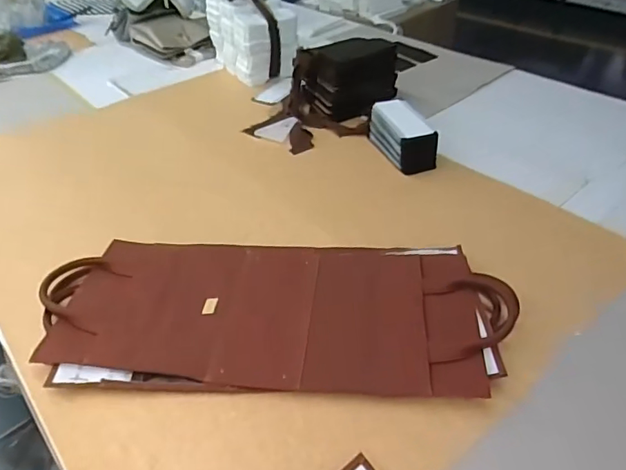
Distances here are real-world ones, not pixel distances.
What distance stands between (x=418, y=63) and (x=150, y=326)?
3.498 feet

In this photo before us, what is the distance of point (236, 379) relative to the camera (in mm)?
590

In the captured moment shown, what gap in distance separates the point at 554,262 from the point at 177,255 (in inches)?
21.34

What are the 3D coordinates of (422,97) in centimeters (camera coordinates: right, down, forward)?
(27.3, -34.3, 125.8)

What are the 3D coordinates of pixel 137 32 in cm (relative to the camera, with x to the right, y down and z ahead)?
(-51.6, -59.2, 147.3)

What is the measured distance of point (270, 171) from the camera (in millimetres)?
943

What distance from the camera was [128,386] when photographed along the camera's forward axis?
582 mm

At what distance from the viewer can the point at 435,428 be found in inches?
21.14

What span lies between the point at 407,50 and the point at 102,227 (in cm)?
102.5

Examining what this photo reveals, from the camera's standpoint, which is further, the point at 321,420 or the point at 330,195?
the point at 330,195

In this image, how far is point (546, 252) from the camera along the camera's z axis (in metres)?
0.711

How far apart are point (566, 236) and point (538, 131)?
20.78 inches

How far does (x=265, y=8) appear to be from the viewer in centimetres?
122.7

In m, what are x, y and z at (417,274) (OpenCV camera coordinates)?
(0.145, 0.054, 0.697)

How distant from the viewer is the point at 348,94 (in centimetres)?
108.8

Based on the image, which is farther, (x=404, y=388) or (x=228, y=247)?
(x=228, y=247)

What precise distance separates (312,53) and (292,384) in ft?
2.451

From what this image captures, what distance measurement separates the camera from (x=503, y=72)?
1273 mm

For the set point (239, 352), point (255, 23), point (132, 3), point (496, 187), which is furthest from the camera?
point (132, 3)

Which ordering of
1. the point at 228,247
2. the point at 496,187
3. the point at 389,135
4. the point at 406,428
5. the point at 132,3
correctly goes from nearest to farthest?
the point at 406,428, the point at 228,247, the point at 496,187, the point at 389,135, the point at 132,3

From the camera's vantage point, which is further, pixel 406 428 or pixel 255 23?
pixel 255 23

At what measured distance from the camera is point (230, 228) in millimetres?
815

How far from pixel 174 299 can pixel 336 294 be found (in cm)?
21.8
